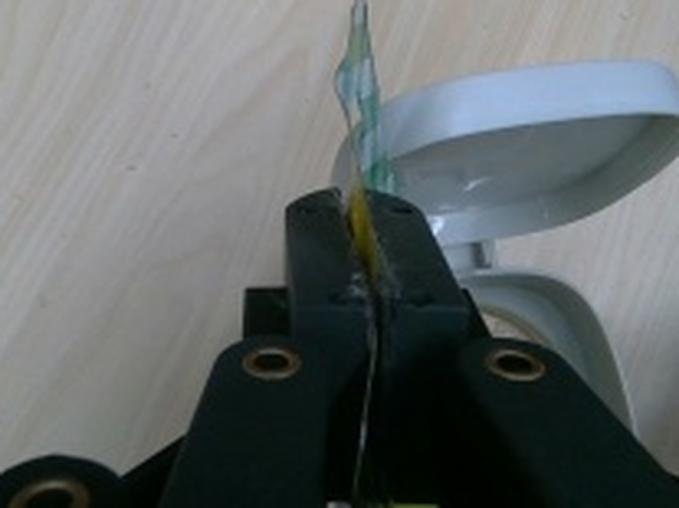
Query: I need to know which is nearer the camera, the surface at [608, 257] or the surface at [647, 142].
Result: the surface at [647, 142]
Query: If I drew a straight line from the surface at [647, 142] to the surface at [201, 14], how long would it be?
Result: 0.225 meters
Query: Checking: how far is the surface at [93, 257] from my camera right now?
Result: 0.294 meters
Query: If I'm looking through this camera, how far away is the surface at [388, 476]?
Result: 0.085 meters
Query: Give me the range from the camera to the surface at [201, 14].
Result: 0.322 meters
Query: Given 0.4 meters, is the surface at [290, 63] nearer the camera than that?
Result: yep
